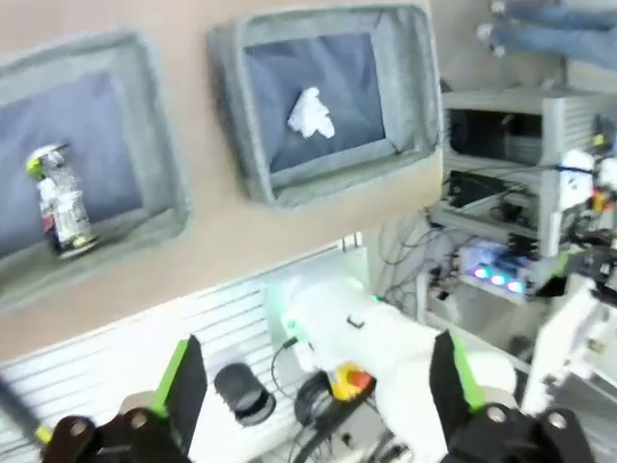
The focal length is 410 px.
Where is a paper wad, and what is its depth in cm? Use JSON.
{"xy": [311, 112], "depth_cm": 50.3}
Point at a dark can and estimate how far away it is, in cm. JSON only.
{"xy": [56, 197], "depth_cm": 35.9}
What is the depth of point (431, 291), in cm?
219.0
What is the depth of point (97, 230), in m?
0.423
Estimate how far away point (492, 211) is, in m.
1.990
